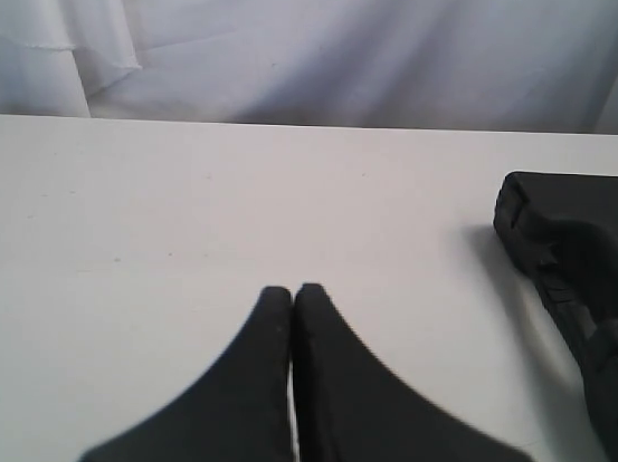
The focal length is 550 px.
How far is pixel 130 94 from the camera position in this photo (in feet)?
2.729

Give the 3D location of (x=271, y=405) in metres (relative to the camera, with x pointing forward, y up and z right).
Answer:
(0.071, -0.022, -0.005)

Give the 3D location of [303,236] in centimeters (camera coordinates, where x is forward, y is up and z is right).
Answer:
(48.4, -0.4, -0.5)

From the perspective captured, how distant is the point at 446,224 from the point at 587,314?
172 millimetres

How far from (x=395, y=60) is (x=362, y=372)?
789 mm

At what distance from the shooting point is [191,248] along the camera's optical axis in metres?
0.464

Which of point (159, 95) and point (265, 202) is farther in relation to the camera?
point (159, 95)

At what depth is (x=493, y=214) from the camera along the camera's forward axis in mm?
525

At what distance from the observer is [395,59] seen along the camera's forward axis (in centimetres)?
81.1

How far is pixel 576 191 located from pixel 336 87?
450 millimetres

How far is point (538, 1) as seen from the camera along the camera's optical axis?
78.5 cm

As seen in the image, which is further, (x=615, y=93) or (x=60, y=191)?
(x=615, y=93)

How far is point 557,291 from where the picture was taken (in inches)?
14.96

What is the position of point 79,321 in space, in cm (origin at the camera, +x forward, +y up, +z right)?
(38.9, -6.4, -16.2)

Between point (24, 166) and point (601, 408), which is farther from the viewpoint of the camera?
point (24, 166)

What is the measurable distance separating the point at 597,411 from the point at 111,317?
0.311 meters

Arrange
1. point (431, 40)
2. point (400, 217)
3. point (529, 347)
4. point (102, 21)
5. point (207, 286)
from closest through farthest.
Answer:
point (529, 347) → point (207, 286) → point (400, 217) → point (102, 21) → point (431, 40)

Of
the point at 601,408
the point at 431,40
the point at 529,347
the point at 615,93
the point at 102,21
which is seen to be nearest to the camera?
the point at 601,408

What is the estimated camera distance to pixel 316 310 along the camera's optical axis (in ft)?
0.341

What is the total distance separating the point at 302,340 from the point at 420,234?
1.342 ft

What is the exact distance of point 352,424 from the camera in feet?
0.218

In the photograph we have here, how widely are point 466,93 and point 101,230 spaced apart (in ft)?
1.978

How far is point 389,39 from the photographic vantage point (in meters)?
0.795
